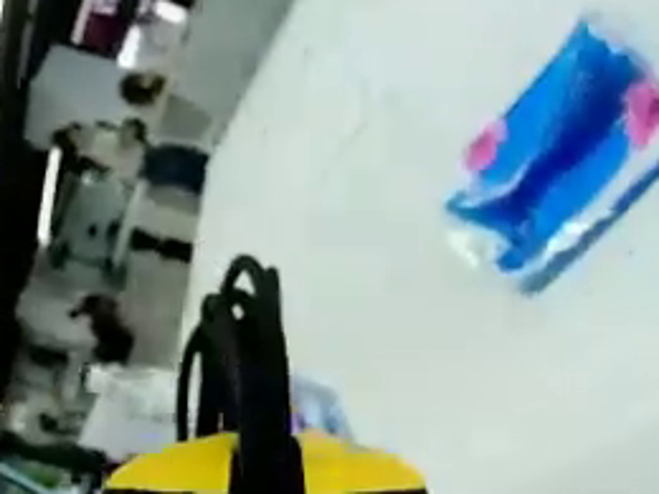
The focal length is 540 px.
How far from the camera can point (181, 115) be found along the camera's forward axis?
8.961 feet

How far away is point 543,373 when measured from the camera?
0.244 meters

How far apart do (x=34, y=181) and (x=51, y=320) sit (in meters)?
1.426

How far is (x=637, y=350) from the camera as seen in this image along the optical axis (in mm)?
199

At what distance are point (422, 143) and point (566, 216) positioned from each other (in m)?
0.180

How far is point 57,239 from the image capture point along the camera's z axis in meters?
4.723

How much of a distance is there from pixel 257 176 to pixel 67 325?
4.795m

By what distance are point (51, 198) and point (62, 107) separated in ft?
3.013

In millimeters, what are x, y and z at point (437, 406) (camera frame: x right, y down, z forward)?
(66, 95, 308)

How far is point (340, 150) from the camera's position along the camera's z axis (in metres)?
0.558

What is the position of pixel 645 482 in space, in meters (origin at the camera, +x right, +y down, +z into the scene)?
(0.128, 0.095, 0.172)

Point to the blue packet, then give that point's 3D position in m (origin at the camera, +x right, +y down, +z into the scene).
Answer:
(569, 153), at (0.122, -0.044, 0.249)

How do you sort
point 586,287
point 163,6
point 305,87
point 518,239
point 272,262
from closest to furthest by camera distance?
1. point 586,287
2. point 518,239
3. point 272,262
4. point 305,87
5. point 163,6

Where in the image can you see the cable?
(242, 361)

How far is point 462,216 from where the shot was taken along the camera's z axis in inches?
11.44

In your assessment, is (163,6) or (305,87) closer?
(305,87)

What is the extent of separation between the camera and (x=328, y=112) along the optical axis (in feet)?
2.069

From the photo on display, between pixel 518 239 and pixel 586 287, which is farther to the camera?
pixel 518 239

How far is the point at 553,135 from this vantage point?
247mm
